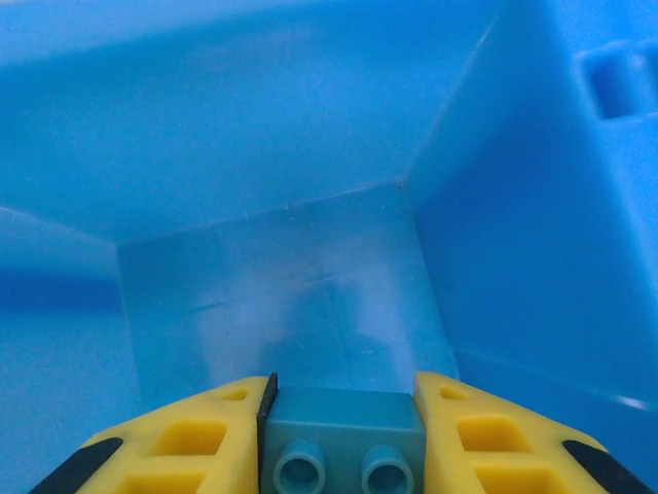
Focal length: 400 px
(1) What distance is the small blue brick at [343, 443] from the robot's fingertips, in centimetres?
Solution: 1.9 centimetres
